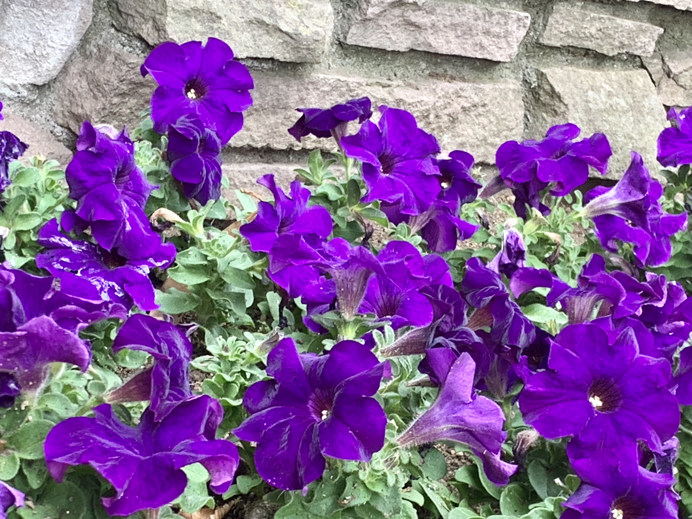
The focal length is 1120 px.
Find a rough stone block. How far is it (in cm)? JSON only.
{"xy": [423, 99], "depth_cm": 96.3}
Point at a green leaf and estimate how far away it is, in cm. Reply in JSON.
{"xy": [195, 489], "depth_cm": 49.3}
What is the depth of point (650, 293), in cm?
65.8
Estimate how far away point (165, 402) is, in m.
0.466
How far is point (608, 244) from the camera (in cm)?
83.3
